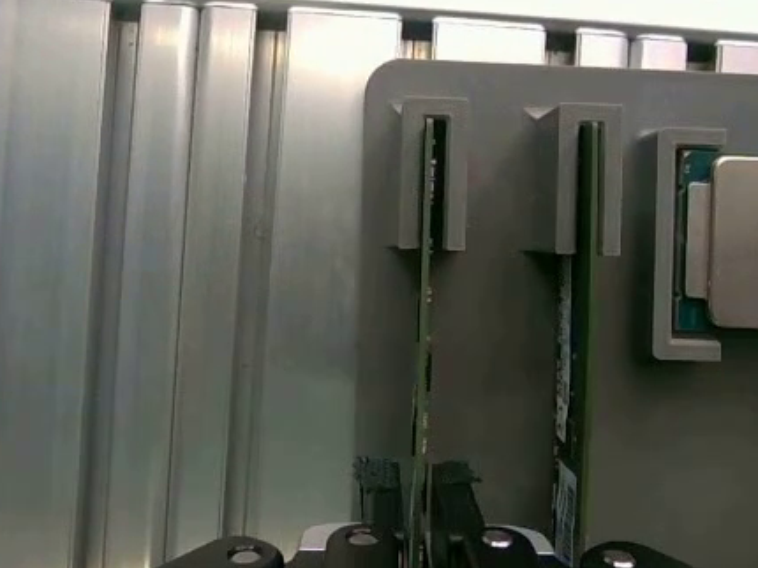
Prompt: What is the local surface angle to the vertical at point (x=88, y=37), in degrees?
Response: 90

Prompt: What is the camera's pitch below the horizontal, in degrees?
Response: 86

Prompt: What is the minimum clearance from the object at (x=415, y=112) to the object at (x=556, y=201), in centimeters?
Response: 1.9

